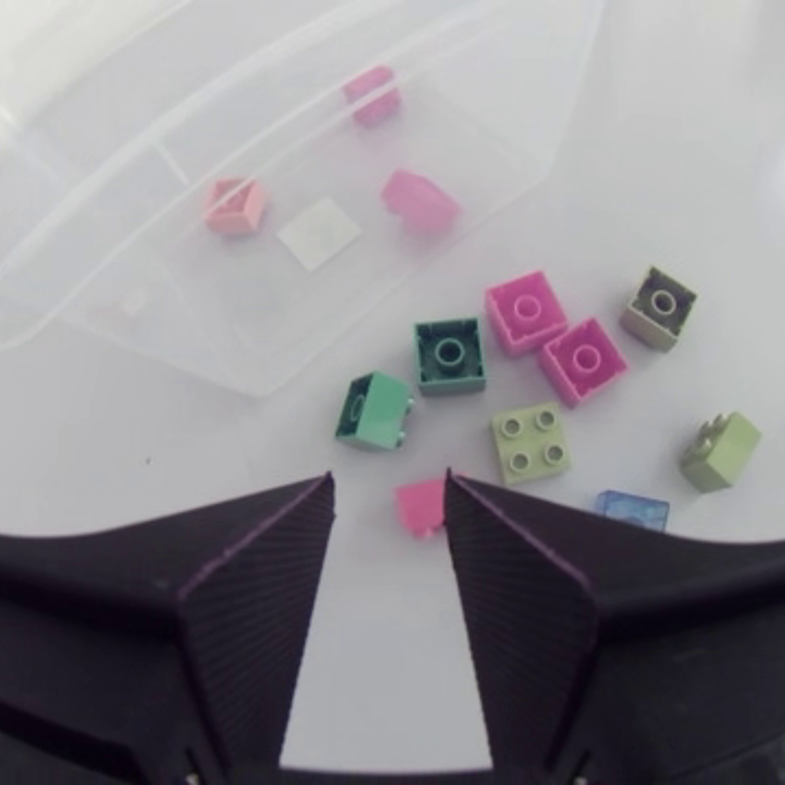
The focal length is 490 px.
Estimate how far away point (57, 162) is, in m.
0.212
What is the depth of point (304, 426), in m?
0.249
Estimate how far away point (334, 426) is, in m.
0.247
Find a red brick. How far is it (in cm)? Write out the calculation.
Pixel: (424, 506)
Opposite edges: (419, 482), (419, 537)
Size in pixels = 537 − 482 = 55 px
Actual size ≈ 2.3 cm
Depth = focal length × actual size ÷ size in pixels = 490 × 2.3 ÷ 55 = 20.5 cm
